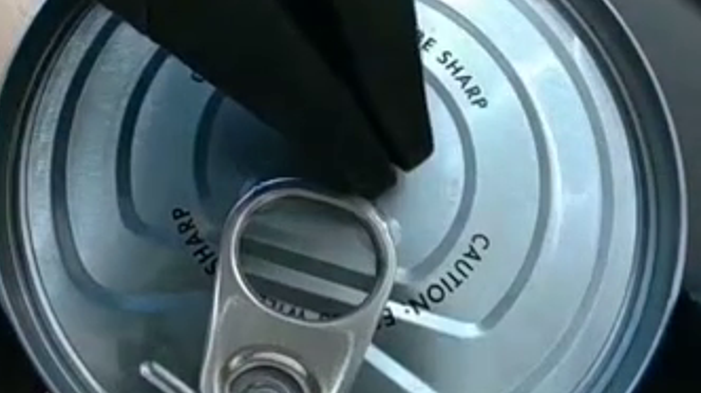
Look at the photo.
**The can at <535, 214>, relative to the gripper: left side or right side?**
right

